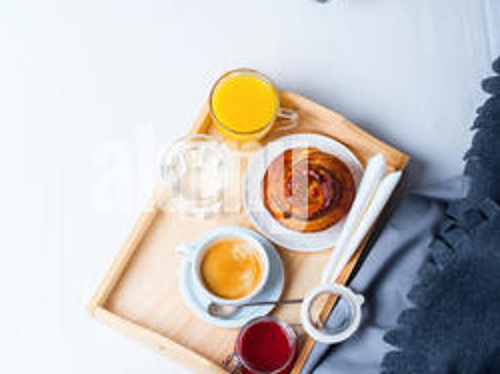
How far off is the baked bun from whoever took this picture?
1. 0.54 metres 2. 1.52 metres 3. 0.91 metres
2. 1.52 metres

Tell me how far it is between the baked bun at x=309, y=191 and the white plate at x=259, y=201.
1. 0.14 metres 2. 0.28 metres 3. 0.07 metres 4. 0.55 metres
3. 0.07 metres

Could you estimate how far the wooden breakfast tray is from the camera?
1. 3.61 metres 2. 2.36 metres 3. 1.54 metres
3. 1.54 metres

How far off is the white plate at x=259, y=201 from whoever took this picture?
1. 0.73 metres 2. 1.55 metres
2. 1.55 metres

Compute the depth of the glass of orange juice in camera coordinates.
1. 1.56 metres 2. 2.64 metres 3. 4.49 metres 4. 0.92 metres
1. 1.56 metres

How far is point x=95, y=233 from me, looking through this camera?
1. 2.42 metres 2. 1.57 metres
2. 1.57 metres

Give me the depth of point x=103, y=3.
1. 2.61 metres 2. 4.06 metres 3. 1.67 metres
3. 1.67 metres

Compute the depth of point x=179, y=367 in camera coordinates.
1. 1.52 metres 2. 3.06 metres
1. 1.52 metres

